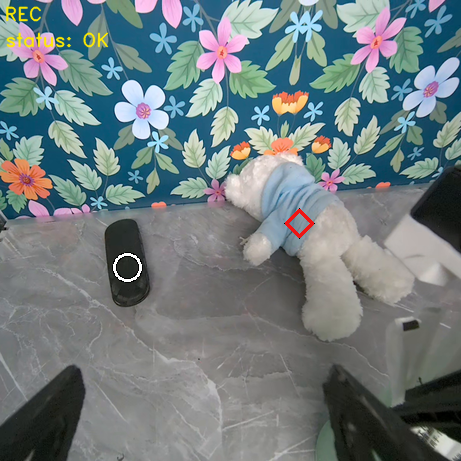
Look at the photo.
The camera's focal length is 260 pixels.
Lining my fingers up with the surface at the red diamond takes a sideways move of 13.3 centimetres right.
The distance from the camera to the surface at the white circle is 40.5 centimetres.
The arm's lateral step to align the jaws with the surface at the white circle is 12.6 centimetres left.
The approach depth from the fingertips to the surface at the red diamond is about 27.9 centimetres.
